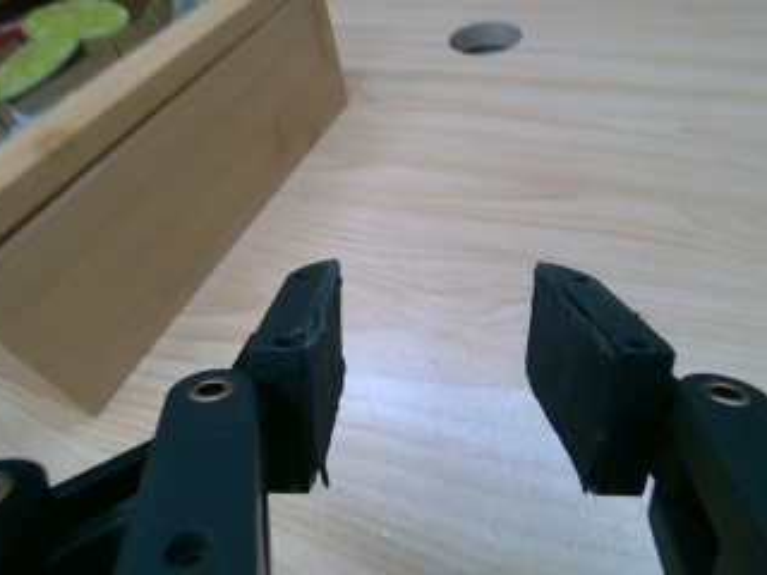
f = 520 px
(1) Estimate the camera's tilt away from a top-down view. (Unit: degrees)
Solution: 41°
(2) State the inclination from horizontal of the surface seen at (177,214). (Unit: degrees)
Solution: 90°
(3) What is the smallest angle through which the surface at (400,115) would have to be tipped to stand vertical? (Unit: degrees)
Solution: 90°
